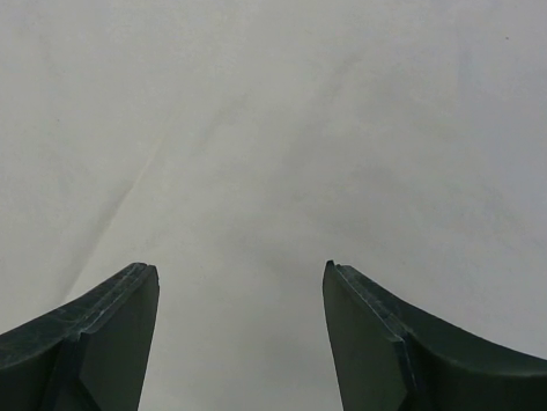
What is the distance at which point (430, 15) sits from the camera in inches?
12.44

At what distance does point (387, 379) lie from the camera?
0.297 feet

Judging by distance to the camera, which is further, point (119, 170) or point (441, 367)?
point (119, 170)

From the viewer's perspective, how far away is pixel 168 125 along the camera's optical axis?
296 millimetres

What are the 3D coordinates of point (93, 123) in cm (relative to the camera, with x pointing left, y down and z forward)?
(11.8, -5.4, 29.0)

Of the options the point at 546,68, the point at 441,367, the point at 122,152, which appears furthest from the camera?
the point at 546,68

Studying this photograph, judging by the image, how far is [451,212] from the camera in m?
0.319

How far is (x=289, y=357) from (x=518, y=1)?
289 mm

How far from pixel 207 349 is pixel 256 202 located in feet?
0.339

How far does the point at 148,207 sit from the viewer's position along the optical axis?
0.295m

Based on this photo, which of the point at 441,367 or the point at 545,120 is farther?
the point at 545,120

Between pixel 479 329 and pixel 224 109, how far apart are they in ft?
0.756

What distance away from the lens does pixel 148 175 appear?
29.5 cm

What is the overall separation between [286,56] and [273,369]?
0.688ft

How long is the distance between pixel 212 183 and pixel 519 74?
225mm

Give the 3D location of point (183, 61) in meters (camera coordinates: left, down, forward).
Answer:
(0.060, -0.094, 0.296)

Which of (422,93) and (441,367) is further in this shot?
(422,93)

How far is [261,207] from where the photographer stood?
0.304 meters

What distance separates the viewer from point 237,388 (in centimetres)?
30.3

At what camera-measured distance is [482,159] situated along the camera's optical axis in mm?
322

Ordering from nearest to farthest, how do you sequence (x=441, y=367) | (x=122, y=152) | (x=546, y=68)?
1. (x=441, y=367)
2. (x=122, y=152)
3. (x=546, y=68)

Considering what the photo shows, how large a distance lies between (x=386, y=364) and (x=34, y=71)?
0.289 metres

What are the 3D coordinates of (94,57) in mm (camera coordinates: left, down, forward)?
(117, -97, 290)
